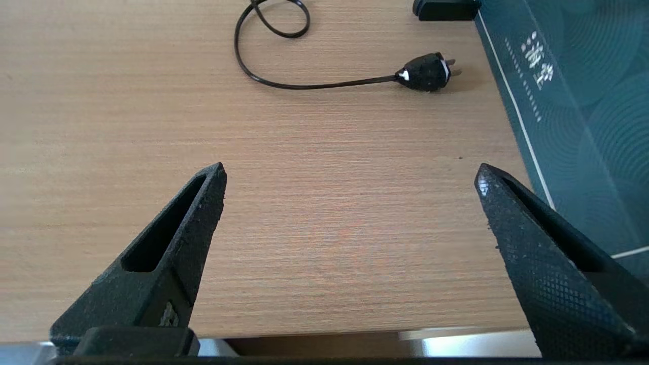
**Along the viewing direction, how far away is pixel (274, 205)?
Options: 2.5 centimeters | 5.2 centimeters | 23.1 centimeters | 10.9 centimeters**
23.1 centimeters

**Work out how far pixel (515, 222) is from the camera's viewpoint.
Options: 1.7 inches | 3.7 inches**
3.7 inches

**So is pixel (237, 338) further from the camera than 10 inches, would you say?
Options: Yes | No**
No

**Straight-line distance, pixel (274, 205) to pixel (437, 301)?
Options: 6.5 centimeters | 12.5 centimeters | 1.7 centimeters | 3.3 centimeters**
12.5 centimeters

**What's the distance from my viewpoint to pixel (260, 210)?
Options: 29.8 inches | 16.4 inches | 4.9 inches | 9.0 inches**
9.0 inches

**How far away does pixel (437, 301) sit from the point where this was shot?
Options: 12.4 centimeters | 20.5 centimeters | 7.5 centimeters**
20.5 centimeters

